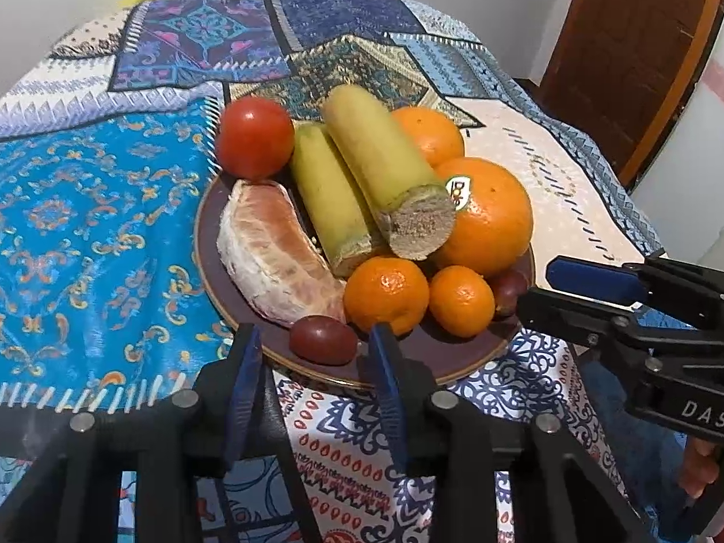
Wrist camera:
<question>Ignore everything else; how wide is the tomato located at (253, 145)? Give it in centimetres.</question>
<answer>Probably around 4.3 cm.</answer>
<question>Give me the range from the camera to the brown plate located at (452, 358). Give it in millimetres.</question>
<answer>Its depth is about 144 mm.</answer>
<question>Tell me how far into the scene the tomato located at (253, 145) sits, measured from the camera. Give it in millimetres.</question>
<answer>I'd estimate 188 mm.</answer>
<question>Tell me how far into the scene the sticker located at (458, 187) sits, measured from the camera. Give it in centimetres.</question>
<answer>Depth: 15.8 cm.</answer>
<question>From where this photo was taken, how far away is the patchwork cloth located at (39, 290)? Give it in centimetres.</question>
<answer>Approximately 15.1 cm.</answer>
